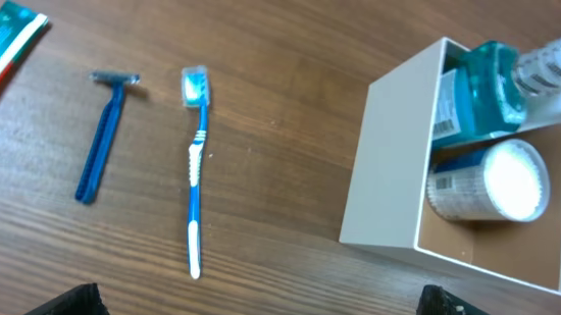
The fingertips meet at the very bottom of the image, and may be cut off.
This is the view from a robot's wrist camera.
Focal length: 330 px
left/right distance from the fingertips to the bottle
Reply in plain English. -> Estimate: 18.1 cm right.
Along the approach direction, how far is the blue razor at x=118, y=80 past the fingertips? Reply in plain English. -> 21.4 cm along the approach axis.
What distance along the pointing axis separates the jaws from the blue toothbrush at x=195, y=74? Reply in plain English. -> I'd say 24.0 cm.
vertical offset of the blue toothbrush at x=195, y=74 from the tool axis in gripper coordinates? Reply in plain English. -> The gripper's vertical error to the blue toothbrush at x=195, y=74, expressed in its own frame, is 3.0 cm up.
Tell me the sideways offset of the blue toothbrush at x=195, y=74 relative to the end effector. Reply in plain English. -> Best guess: 5.8 cm left.
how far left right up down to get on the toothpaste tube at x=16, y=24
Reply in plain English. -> Move 19.3 cm left and 7.2 cm up to align with the toothpaste tube.
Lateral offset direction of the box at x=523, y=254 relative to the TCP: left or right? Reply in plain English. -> That's right.
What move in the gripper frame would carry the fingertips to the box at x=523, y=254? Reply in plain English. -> In the end effector's own frame, reaching the box at x=523, y=254 takes a move of 26.9 cm right, 13.9 cm down and 19.9 cm forward.
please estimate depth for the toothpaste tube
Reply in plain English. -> The camera is 26.0 cm from the toothpaste tube.
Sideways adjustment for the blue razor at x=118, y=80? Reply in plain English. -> About 11.8 cm left.
